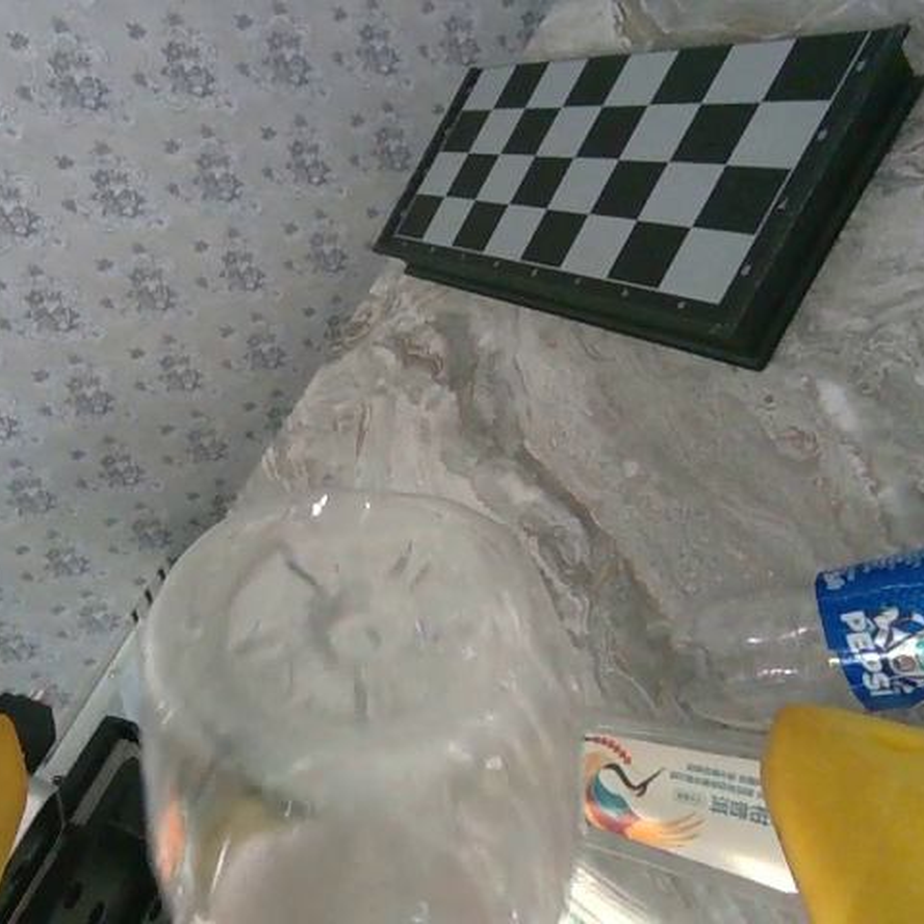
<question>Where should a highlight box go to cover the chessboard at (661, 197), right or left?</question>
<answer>right</answer>
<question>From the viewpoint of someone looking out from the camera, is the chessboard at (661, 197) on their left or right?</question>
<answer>right</answer>
